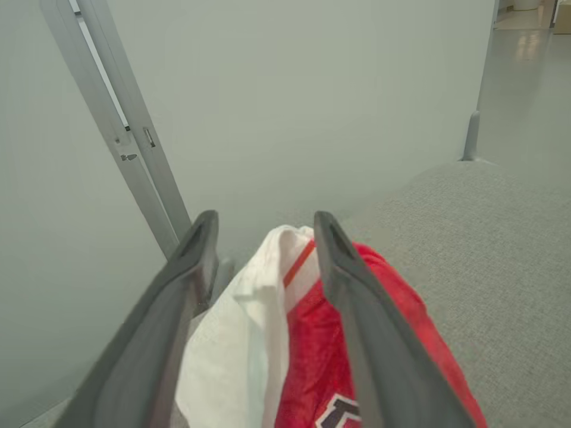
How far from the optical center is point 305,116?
0.59 m

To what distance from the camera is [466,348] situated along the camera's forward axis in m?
0.24

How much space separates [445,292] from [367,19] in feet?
1.87

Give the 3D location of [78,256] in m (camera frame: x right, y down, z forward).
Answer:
(-0.317, 0.066, 0.413)

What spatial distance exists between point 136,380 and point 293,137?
1.885 ft

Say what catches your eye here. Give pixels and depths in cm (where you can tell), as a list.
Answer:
- white band [238, 333]
- grey metal post [126, 130]: 39.7 cm

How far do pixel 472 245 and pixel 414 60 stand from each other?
0.54 meters

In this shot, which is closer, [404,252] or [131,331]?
[131,331]

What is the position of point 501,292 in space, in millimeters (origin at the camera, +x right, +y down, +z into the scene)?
(198, 72, 283)

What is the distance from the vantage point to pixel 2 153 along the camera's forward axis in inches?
12.23

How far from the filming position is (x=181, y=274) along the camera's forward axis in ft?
0.26

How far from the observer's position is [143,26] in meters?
0.36

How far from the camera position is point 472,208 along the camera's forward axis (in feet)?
1.28

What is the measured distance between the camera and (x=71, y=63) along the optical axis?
1.066ft

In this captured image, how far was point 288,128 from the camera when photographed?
0.58m

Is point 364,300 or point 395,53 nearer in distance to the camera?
point 364,300

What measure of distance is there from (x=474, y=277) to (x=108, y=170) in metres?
0.47

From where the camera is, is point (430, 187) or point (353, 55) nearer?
point (430, 187)
